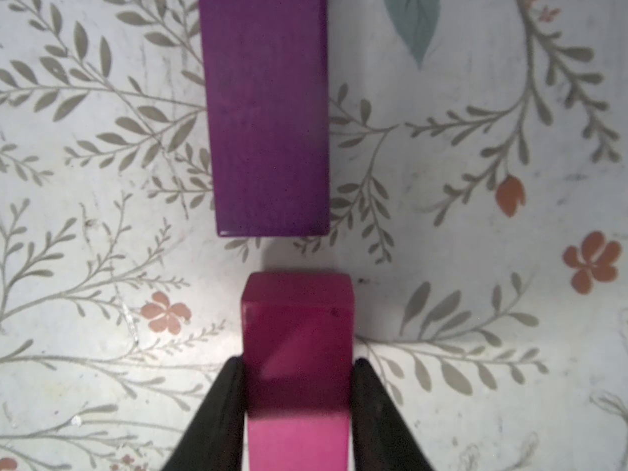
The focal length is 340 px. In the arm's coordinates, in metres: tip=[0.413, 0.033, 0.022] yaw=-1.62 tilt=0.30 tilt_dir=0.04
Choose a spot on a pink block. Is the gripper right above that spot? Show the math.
Pink block: pixel (296, 332)
Spot straight below the gripper: (303, 377)
Gap right in the picture ≈ -0.002 m
Gap up in the picture ≈ 0.017 m
Picture right, in the arm's axes = (cos(yaw), sin(yaw)) = (cos(-1.62), sin(-1.62)) = (-0.049, -0.999)
Picture up, in the arm's axes = (-sin(yaw), cos(yaw)) = (0.999, -0.049)
Move = gap right × picture right + gap up × picture up = -0.002 × (-0.049, -0.999) + 0.017 × (0.999, -0.049) = (0.017, 0.001) m
Goal = tip + move = (0.413, 0.033) + (0.017, 0.001) = (0.430, 0.034) m
Distance to move = √(0.017² + 0.001²) = 0.017 m
Lined up (within 0.02 m)? 0.017 < 0.02, so yes
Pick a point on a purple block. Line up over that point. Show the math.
Purple block: pixel (268, 100)
Spot straight below the gripper: (303, 377)
Gap right in the picture ≈ -0.008 m
Gap up in the picture ≈ 0.071 m
Picture right, in the arm's axes = (cos(yaw), sin(yaw)) = (cos(-1.62), sin(-1.62)) = (-0.049, -0.999)
Picture up, in the arm's axes = (-sin(yaw), cos(yaw)) = (0.999, -0.049)
Move = gap right × picture right + gap up × picture up = -0.008 × (-0.049, -0.999) + 0.071 × (0.999, -0.049) = (0.071, 0.005) m
Goal = tip + move = (0.413, 0.033) + (0.071, 0.005) = (0.484, 0.038) m
Distance to move = √(0.071² + 0.005²) = 0.071 m
Lined up before moving (within 0.02 m)? 0.071 ≥ 0.02, so no
